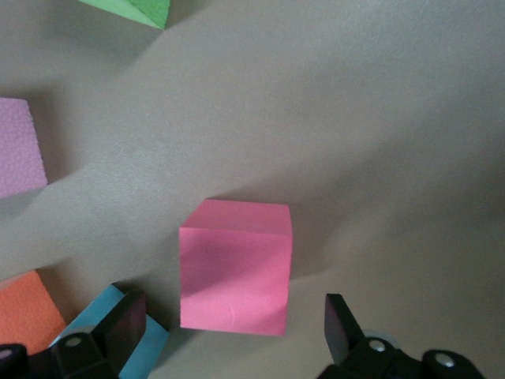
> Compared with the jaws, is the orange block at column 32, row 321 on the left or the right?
left
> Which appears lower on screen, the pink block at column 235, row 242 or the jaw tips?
the jaw tips
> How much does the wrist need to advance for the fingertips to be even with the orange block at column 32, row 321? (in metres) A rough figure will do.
0.06
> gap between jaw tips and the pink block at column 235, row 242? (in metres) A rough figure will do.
0.04
